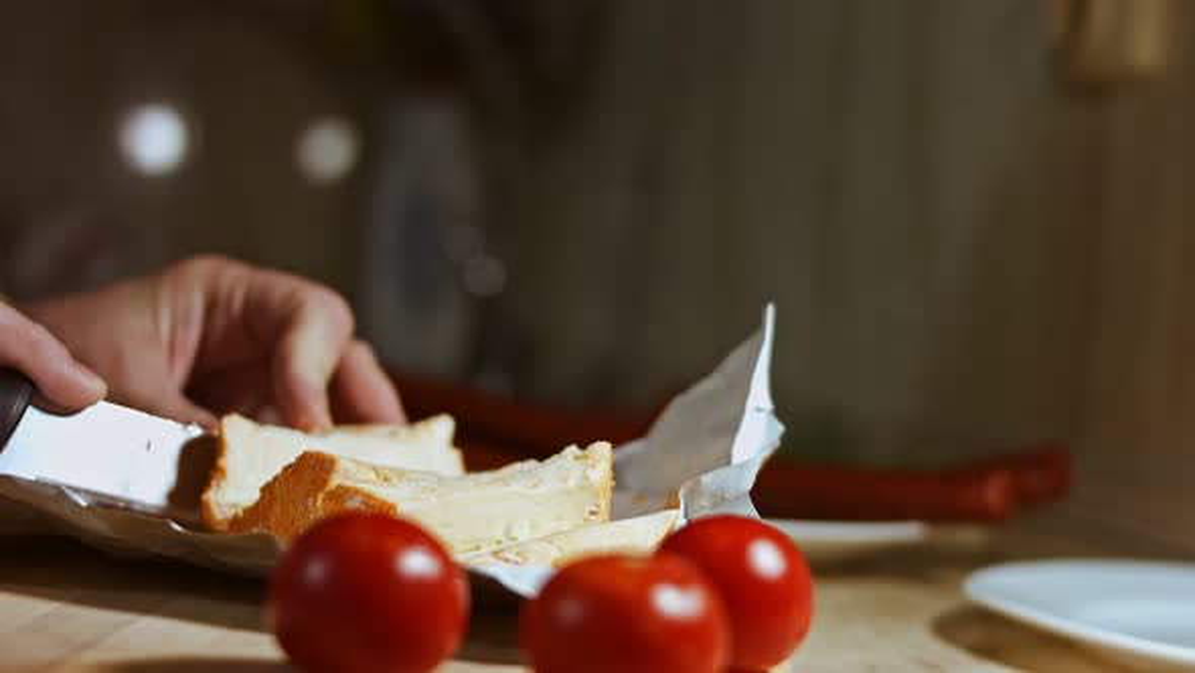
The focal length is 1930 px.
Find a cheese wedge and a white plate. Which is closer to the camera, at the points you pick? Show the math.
Cheese wedge: pixel (440, 497), depth ~ 53.0 cm
White plate: pixel (849, 538), depth ~ 68.2 cm
Compare the depths: 53.0 < 68.2
Closer: cheese wedge
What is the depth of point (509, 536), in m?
0.54
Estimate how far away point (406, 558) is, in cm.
45.6
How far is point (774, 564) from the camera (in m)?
0.50
